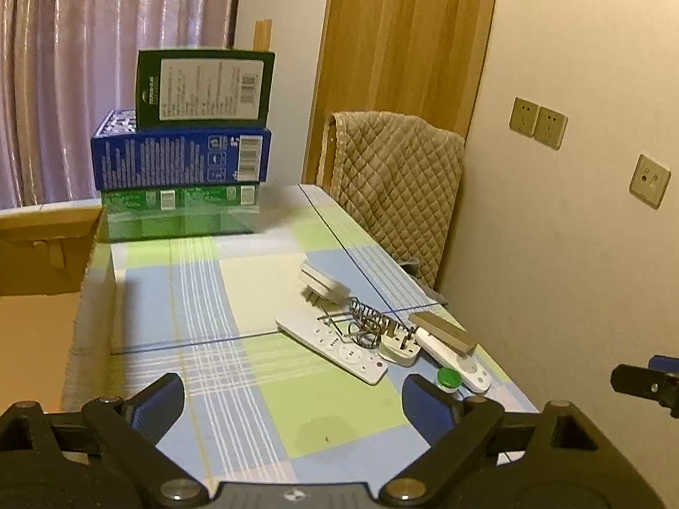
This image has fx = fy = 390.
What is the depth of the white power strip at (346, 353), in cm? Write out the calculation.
Physical size ~ 14.5 cm
Endpoints: (281, 315), (382, 375)
Size in pixels = sqrt((382 - 281)**2 + (375 - 315)**2) = 117 px
Depth = focal length * physical size / size in pixels = 390 * 14.5 / 117 = 48.3 cm
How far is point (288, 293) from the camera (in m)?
0.550
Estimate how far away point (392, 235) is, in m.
0.978
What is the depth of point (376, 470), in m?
0.332
